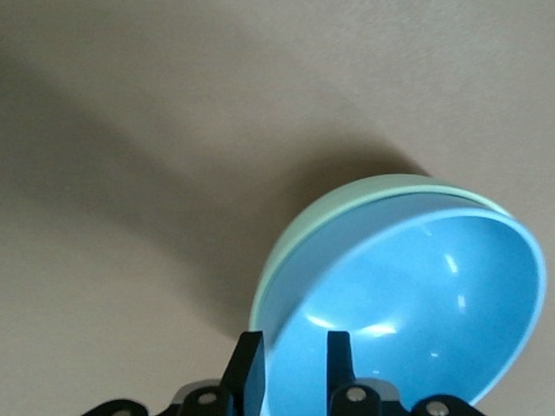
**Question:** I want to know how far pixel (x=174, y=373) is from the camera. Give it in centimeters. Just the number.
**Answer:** 28.3

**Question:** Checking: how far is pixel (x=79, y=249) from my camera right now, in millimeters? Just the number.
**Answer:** 243

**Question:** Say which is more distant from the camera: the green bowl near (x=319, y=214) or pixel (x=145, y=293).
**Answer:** pixel (x=145, y=293)

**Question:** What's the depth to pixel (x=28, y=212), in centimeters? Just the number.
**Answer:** 23.2

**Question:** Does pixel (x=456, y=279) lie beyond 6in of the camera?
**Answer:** yes

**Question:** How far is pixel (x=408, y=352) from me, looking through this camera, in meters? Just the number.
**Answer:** 0.251

